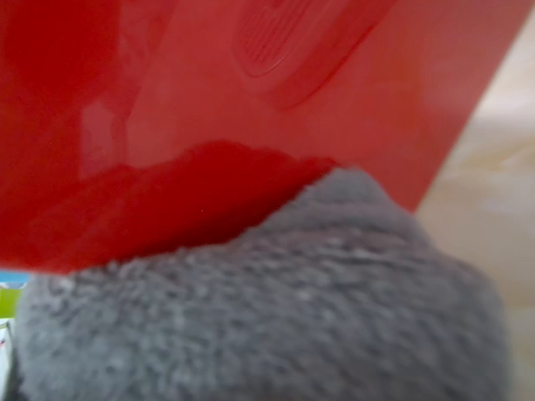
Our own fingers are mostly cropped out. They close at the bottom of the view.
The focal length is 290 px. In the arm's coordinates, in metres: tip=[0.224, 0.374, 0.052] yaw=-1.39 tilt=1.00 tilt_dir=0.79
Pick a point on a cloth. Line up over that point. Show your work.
Cloth: at (290, 377)
Where the gripper would land: (318, 360)
Error right in the picture ≈ 0.039 m (measured in the arm's xy plane; from this camera angle, the point appears left of the landing spot)
Error up in the picture ≈ 0.010 m (measured in the arm's xy plane; from this camera angle, the point appears below the landing spot)
Picture right, in the arm's axes = (cos(yaw), sin(yaw)) = (cos(-1.39), sin(-1.39)) = (0.180, -0.984)
Picture up, in the arm's axes = (-sin(yaw), cos(yaw)) = (0.984, 0.180)
Move = error right * picture right + error up * picture up = 0.039 * (0.180, -0.984) + 0.010 * (0.984, 0.180) = (0.017, -0.037) m
New position = tip + move = (0.224, 0.374) + (0.017, -0.037) = (0.241, 0.337) m
Length of the move = sqrt(0.017^2 + (-0.037)^2) = 0.041 m
Lined up already (within 0.02 m)? 0.041 >= 0.02, so no
